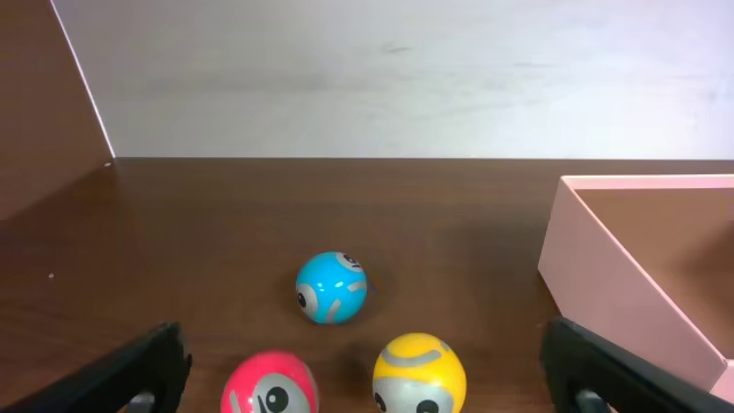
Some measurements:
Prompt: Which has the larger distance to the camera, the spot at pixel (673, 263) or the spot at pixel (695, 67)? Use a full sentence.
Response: Of the spot at pixel (673, 263) and the spot at pixel (695, 67), the one sitting further away is the spot at pixel (695, 67).

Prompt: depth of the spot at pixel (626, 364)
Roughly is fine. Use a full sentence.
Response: From where the picture was taken, the spot at pixel (626, 364) is about 7 cm away.

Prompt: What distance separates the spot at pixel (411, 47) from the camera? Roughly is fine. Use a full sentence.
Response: The spot at pixel (411, 47) appears at a camera distance of 55 cm.

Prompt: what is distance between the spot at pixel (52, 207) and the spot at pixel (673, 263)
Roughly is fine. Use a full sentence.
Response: From the spot at pixel (52, 207) to the spot at pixel (673, 263) it is 77 cm.

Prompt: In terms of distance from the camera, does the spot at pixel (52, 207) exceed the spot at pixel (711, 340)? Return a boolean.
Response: true

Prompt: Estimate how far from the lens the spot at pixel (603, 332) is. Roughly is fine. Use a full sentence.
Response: The estimated depth of the spot at pixel (603, 332) from the camera is 26 cm.

